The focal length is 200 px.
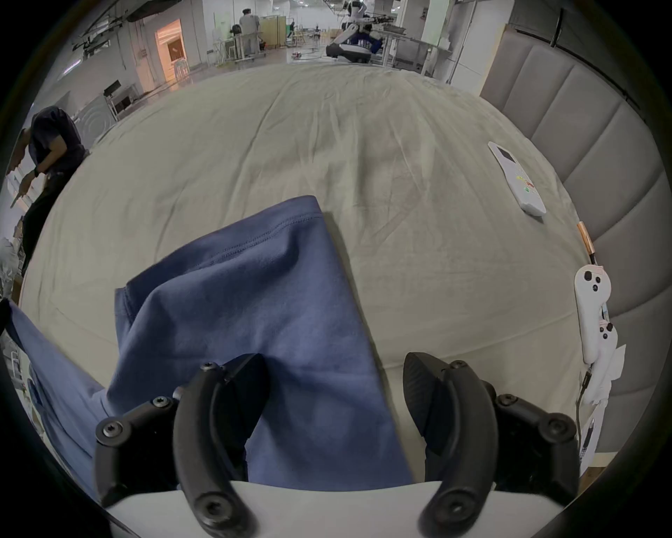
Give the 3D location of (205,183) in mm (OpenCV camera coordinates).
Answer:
(-115, -76, 140)

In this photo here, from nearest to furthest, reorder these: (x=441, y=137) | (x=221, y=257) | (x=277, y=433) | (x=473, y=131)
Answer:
1. (x=277, y=433)
2. (x=221, y=257)
3. (x=441, y=137)
4. (x=473, y=131)

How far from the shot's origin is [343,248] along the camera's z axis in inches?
4.80

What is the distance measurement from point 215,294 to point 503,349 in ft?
0.64

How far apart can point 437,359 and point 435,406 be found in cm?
2.9

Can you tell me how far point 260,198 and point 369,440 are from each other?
0.557 feet

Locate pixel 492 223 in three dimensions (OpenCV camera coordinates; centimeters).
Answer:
(14.5, -4.2, 14.3)

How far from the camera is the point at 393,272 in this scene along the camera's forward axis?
118 mm

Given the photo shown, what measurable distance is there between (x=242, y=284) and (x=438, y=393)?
0.11 m

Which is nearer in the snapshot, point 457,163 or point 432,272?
point 432,272

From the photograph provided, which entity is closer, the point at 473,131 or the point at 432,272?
the point at 432,272

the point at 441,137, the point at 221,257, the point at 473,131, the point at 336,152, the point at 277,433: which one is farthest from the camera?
the point at 473,131

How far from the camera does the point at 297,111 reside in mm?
197

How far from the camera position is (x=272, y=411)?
0.297 feet

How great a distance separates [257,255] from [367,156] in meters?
0.13

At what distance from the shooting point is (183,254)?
0.11 m

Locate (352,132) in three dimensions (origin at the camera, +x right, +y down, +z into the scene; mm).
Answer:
(17, -143, 177)

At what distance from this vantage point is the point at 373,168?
15.4cm

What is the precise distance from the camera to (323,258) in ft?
0.37

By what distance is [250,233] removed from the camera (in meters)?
0.12

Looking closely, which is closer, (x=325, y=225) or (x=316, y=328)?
(x=316, y=328)

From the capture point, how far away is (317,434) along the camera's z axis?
0.08 m

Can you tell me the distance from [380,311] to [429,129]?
245mm
